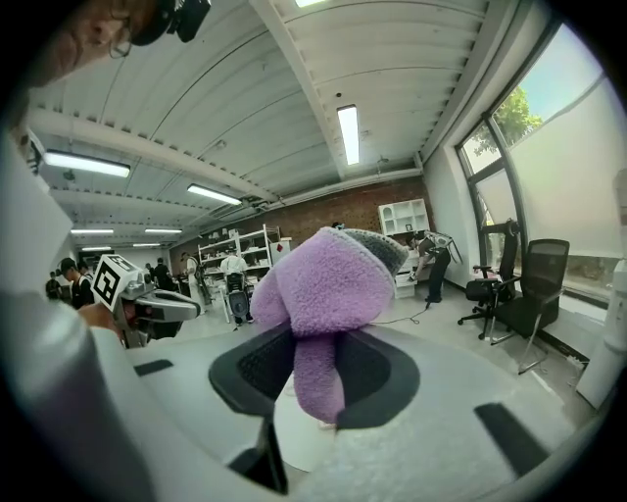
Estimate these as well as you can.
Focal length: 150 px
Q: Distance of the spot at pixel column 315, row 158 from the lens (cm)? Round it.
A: 262 cm
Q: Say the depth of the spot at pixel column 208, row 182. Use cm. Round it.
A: 249 cm
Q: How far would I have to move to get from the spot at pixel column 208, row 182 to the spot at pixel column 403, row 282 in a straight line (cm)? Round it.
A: 438 cm
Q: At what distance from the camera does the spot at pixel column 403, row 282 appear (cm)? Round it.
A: 258 cm
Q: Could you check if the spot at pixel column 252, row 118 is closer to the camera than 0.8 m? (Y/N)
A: N
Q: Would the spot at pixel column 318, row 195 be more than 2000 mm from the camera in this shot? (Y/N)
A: Y
